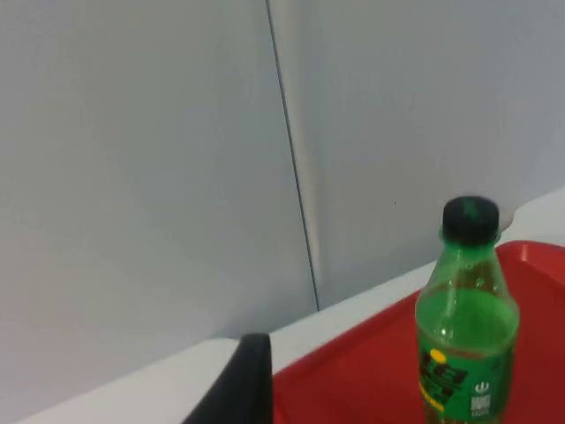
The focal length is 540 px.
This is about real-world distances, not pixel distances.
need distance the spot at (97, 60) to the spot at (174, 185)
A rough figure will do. 12 centimetres or so.
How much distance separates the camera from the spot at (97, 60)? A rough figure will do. 40 centimetres or so.
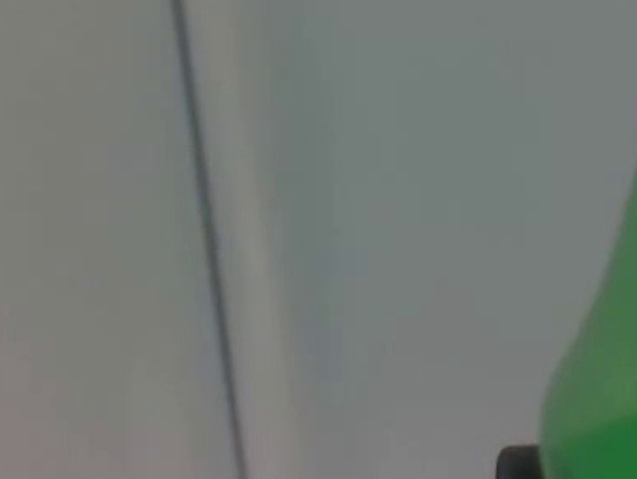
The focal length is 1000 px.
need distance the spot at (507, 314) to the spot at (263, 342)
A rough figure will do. 9 centimetres or so.
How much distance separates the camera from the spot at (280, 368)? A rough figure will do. 34 centimetres or so.
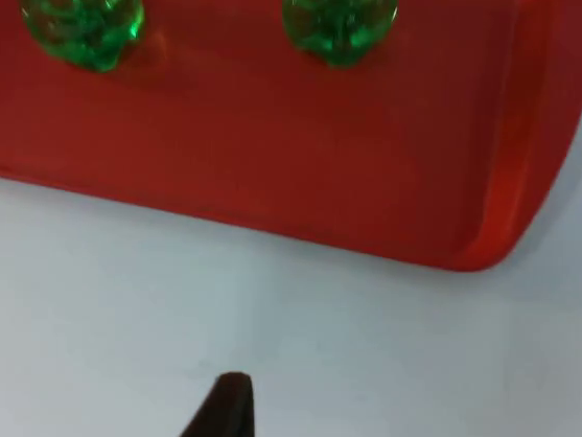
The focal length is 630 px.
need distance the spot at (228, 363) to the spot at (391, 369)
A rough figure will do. 8 centimetres or so.
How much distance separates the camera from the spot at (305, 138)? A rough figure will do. 34 centimetres or so.
